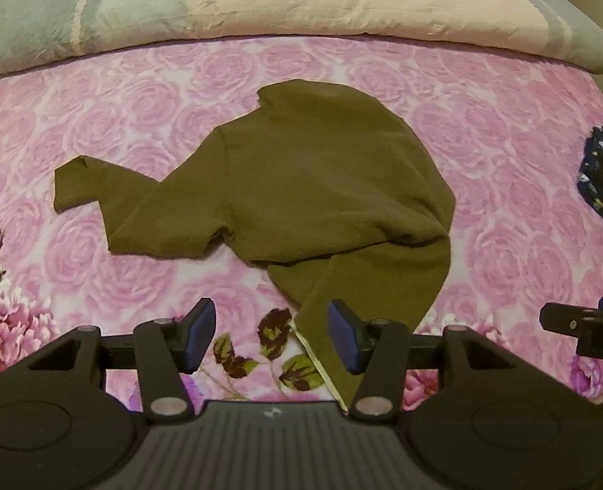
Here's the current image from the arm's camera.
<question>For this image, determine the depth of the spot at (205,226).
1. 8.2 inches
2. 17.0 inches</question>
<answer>2</answer>
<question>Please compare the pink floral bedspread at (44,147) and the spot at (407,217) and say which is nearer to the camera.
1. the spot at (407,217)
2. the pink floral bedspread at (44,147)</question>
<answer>1</answer>
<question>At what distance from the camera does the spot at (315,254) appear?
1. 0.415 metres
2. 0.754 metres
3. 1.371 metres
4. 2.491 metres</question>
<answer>1</answer>
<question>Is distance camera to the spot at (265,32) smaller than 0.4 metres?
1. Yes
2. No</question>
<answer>2</answer>
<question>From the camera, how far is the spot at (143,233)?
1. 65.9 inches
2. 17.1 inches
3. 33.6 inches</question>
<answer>2</answer>
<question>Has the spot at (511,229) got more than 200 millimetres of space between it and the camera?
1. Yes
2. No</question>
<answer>1</answer>
